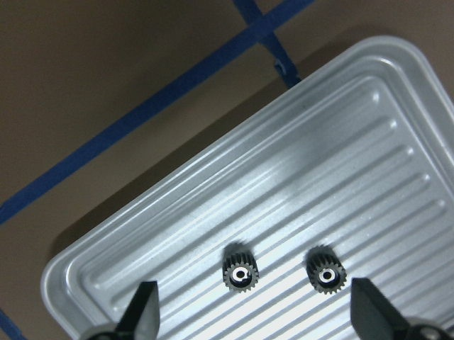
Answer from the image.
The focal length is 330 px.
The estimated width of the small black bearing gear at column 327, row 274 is 2.1 cm.
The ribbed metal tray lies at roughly 19.3 cm from the camera.
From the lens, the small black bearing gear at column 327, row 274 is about 19.9 cm away.
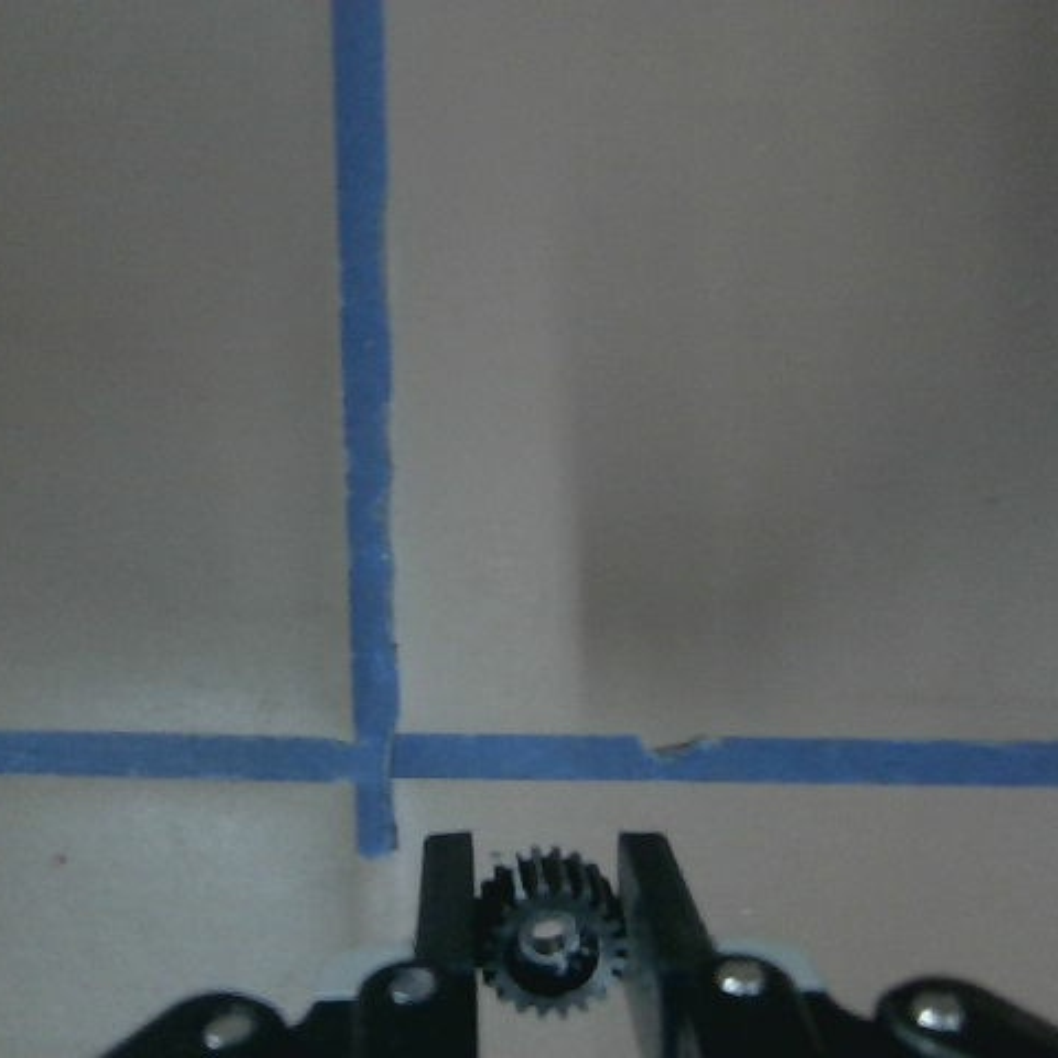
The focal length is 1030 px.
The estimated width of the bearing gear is 1.8 cm.
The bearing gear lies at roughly 13.5 cm from the camera.
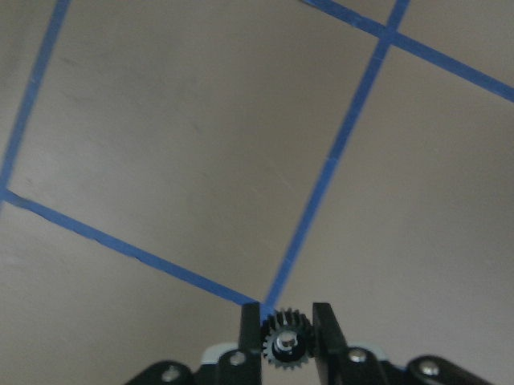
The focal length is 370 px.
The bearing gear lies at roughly 13.8 cm from the camera.
